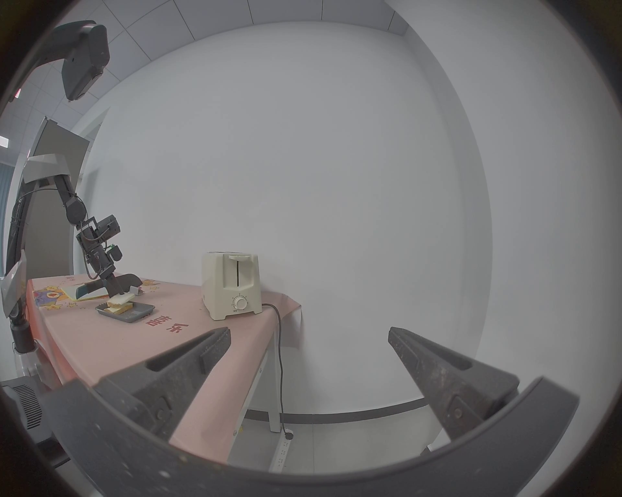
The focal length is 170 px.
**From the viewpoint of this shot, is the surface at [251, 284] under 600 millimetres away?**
yep

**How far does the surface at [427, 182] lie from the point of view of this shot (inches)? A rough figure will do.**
That's 28 inches.

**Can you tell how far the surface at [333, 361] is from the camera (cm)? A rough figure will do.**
68 centimetres, roughly.

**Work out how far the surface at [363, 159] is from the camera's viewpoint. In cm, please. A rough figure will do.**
70 centimetres or so.

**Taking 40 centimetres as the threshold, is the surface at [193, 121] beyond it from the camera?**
yep

